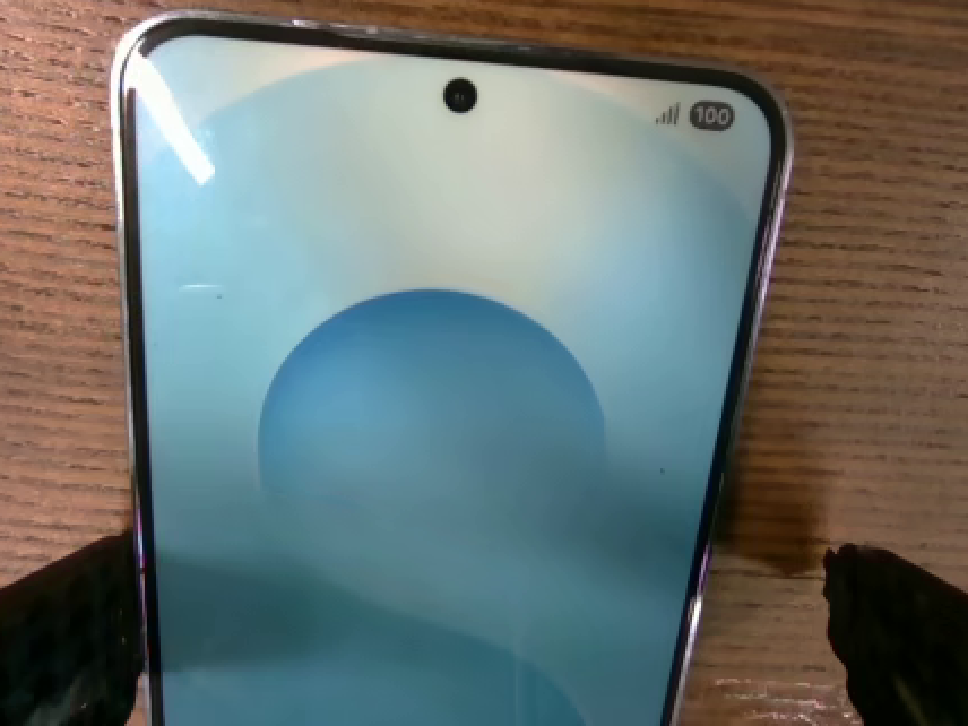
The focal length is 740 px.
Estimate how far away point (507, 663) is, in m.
0.101
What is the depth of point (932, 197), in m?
0.090
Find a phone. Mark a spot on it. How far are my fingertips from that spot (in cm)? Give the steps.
Where the fingertips would meet: at (497, 580), depth ≈ 9.5 cm
Phone: at (446, 225), depth ≈ 8.5 cm
Ahead = object depth - fingertip depth = 8.5 - 9.5 = -1.0 cm
Right of the fingertips ≈ -0.6 cm
Down from the fingertips ≈ -4.5 cm
Total distance = √(ahead² + right² + down²) = √((-1.0)² + (-0.6)² + (-4.5)²) = 4.6 cm
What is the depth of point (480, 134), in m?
0.083
